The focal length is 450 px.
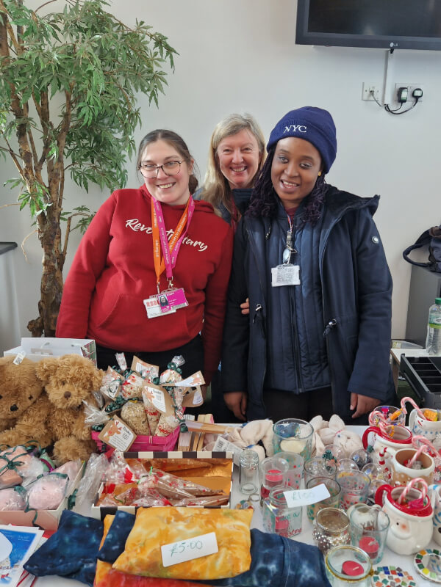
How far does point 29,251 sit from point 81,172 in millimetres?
943

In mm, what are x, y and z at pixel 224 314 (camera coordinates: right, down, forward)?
(17, 86, 1840)

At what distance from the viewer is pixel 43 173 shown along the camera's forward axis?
3416 mm

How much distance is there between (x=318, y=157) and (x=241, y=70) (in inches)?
82.4

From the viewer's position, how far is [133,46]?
263 centimetres

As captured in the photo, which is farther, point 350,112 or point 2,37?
point 350,112

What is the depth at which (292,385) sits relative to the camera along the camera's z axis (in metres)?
1.66

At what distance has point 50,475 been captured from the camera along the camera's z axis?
1.11m

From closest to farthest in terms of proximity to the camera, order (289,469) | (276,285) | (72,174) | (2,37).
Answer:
(289,469) → (276,285) → (2,37) → (72,174)

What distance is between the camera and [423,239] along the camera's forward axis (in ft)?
11.7

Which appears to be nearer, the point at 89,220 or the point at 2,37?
the point at 2,37

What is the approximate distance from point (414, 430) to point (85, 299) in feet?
4.00

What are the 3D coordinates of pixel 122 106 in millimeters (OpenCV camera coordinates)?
(-630, -1200, 2879)

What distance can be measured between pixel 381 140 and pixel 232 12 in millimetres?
1430

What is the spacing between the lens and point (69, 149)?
294 cm

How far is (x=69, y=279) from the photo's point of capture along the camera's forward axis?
1.73 metres

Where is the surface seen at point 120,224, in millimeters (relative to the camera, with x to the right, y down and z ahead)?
(-375, -259, 1689)

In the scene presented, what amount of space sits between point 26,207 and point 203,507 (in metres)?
3.09

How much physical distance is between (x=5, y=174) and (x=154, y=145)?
2.28m

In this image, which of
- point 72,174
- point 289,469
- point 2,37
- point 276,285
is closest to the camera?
point 289,469

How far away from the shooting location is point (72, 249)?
11.6 ft

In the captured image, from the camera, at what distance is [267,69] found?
10.8ft

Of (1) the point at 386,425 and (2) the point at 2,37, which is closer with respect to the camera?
(1) the point at 386,425
